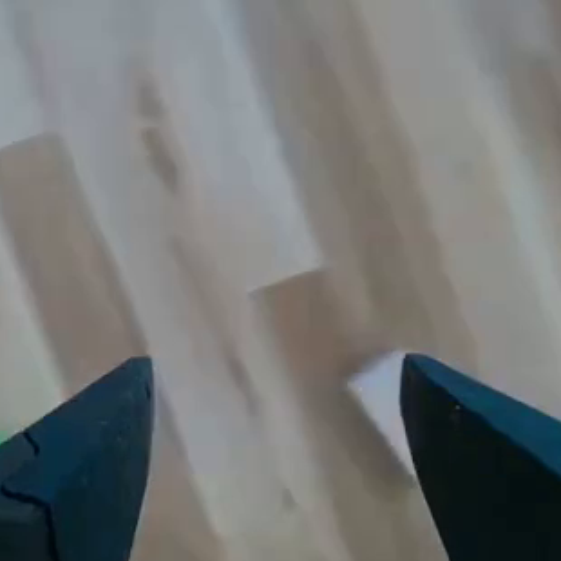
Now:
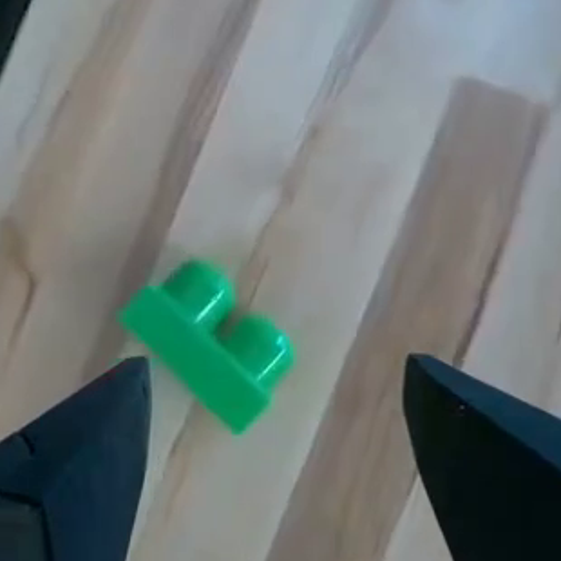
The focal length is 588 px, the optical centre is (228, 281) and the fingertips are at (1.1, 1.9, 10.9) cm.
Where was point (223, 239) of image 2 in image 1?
out of view
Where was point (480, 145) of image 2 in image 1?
[31, 194]
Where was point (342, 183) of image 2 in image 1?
out of view
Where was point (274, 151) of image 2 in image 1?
out of view
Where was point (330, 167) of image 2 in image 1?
out of view
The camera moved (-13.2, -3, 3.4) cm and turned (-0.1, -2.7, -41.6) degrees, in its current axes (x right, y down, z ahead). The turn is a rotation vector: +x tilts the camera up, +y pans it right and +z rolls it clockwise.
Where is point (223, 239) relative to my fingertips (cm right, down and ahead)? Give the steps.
In image 1: out of view, so can't triangulate
Depth ≈ 24.6 cm
Right of the camera = (x - centre x) * depth / focal length = (223 - 228) * 24.6 / 588 = -0.2 cm
Down from the camera = (y - centre y) * depth / focal length = (239 - 281) * 24.6 / 588 = -1.8 cm
From the fingertips = (right, down, depth) - fingertips = (-0.2, -1.8, 24.6) - (1.1, 1.9, 10.9) = (-1.3, -3.7, 13.7) cm
Between the fingers? no
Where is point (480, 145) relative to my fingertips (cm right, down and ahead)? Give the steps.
In image 1: (31, 194)
Lens distortion: small
Without the rotation = (31, 194) rotated by (0.1, 2.7, 41.6) degrees = (165, 96)
Shift in x = 165 - 480 = -315 px
Pixels from centre = 165 - 228 = -63 px
Depth = (focal length * move right - pixels from centre * move ahead) / shift = (588 * (-13.2) - (-63) * 3.4) / (-315) = (-7761.6 - (-214.2)) / (-315) = -7547.4 / (-315) = 24.0 cm
Right of the camera = (x - centre x) * depth / focal length = (480 - 228) * 24.0 / 588 = 10.3 cm
Down from the camera = (y - centre y) * depth / focal length = (145 - 281) * 24.0 / 588 = -5.6 cm
From the fingertips = (right, down, depth) - fingertips = (10.3, -5.6, 24.0) - (1.1, 1.9, 10.9) = (9.2, -7.5, 13.1) cm
Between the fingers? no
